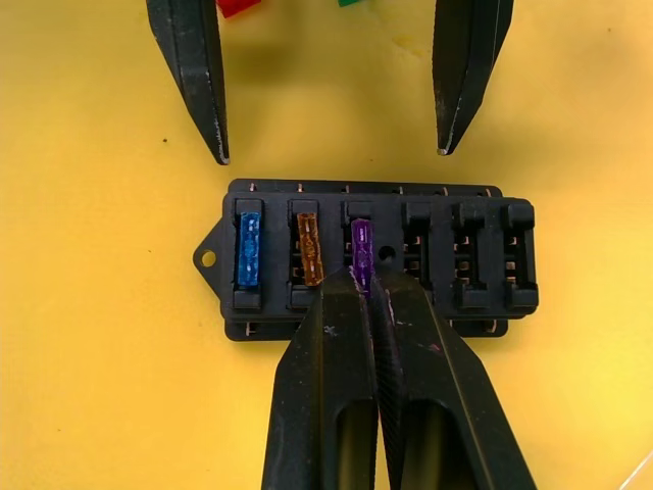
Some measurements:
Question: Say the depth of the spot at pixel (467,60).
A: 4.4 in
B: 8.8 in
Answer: A

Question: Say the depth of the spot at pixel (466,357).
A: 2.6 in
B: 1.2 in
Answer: A

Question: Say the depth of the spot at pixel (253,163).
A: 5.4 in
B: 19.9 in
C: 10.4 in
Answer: A

